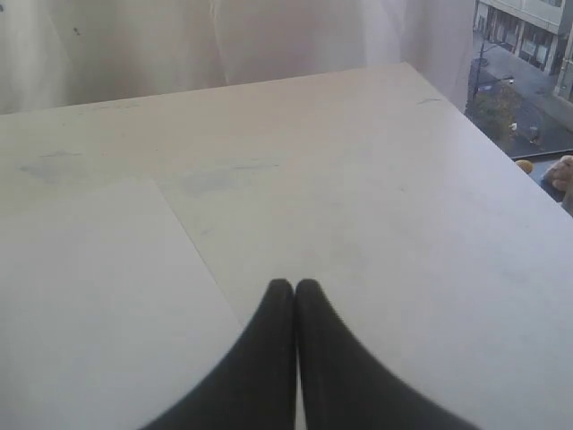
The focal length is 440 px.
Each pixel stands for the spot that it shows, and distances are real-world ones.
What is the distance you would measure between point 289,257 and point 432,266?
0.115 m

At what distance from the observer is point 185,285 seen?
1.174 ft

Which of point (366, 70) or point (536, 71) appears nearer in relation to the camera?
point (366, 70)

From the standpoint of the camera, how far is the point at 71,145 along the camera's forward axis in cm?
59.5

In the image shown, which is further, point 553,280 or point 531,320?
point 553,280

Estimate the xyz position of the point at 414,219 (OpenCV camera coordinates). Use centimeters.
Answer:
(11.7, 2.1, 39.8)

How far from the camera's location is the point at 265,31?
754mm

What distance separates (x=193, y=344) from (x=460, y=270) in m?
0.207

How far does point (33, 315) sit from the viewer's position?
0.347 m

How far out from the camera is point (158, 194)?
473 mm

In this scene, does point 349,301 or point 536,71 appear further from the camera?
point 536,71

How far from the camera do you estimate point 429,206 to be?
411mm

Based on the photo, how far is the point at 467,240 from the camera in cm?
37.0

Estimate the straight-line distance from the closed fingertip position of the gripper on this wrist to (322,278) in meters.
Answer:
0.233

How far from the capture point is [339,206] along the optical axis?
1.389 feet

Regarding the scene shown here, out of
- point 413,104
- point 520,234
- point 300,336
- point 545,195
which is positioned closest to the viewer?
point 300,336

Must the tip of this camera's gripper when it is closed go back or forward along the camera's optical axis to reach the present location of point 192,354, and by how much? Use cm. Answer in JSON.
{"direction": "forward", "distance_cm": 18.4}

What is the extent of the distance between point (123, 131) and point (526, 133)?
189.1 centimetres

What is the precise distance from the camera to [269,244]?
0.388 m

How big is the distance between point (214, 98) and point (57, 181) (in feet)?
0.855

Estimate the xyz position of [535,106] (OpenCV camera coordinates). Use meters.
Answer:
(1.222, -0.438, 2.175)

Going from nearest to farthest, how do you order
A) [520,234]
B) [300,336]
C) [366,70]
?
[300,336], [520,234], [366,70]

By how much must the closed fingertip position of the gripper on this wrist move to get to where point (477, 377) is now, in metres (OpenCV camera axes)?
(0.115, 0.077, 0.150)

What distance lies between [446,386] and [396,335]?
4.4 cm

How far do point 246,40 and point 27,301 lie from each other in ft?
1.803

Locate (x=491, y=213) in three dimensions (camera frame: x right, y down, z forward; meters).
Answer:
(0.183, 0.016, 0.395)

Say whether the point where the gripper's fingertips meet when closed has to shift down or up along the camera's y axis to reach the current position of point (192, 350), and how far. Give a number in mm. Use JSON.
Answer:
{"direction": "down", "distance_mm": 73}
